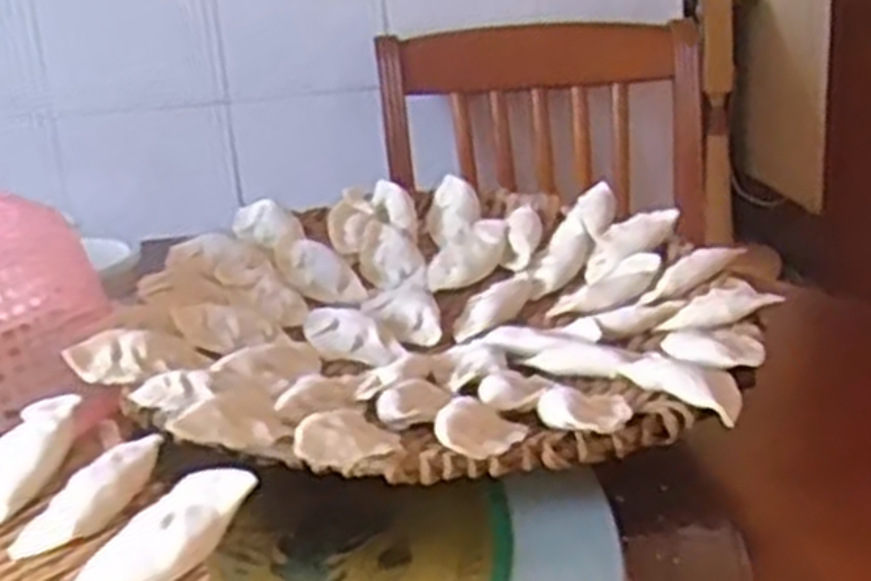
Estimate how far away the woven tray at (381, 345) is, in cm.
67.3
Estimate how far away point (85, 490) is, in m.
0.47
